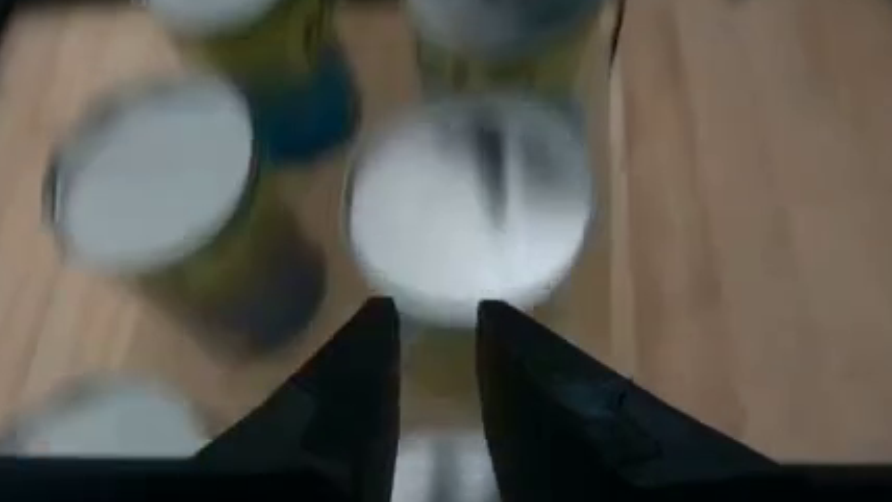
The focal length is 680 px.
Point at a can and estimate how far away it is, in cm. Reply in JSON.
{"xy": [167, 215], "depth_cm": 19.5}
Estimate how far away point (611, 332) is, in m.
0.400
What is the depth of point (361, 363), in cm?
7.9
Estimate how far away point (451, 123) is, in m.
0.190
